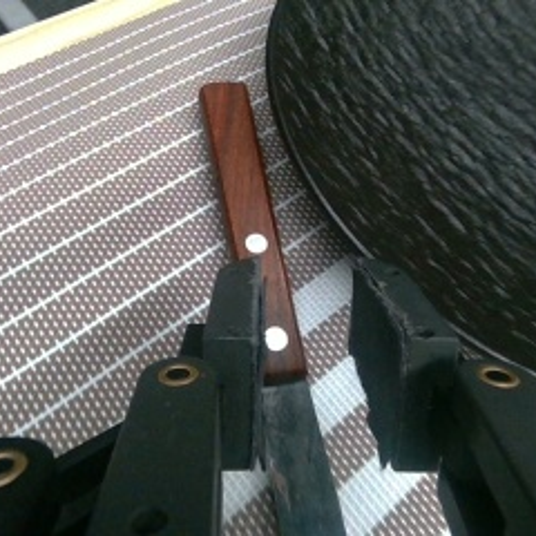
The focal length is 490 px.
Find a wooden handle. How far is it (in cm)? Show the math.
Pixel: (244, 195)
Endpoints: (228, 238), (276, 227)
Size in the image = sqrt((276 - 228)^2 + (238 - 227)^2) = 49 px
Physical size: about 1.2 cm
Distance = focal length * physical size / size in the image = 490 * 1.2 / 49 = 12.0 cm
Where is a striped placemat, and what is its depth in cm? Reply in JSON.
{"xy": [34, 206], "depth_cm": 14.1}
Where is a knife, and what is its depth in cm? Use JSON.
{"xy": [295, 458], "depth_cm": 9.3}
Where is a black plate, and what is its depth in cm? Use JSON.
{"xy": [510, 130], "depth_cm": 16.2}
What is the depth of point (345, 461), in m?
0.119
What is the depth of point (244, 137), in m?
0.145
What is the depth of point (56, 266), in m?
0.133
